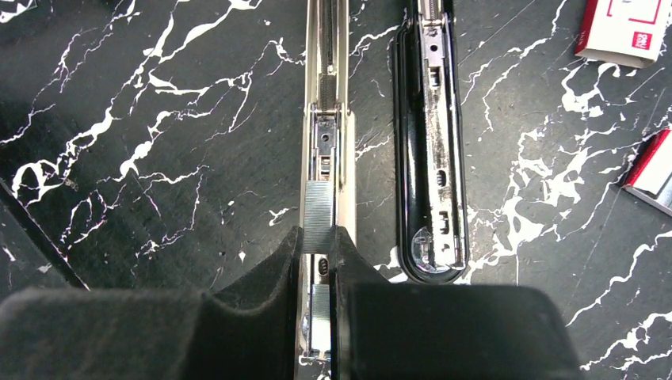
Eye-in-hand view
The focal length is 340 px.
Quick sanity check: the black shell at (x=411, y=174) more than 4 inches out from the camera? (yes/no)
Yes
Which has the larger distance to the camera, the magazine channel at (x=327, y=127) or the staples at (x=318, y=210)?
magazine channel
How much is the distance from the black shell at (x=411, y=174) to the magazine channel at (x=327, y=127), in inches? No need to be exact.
2
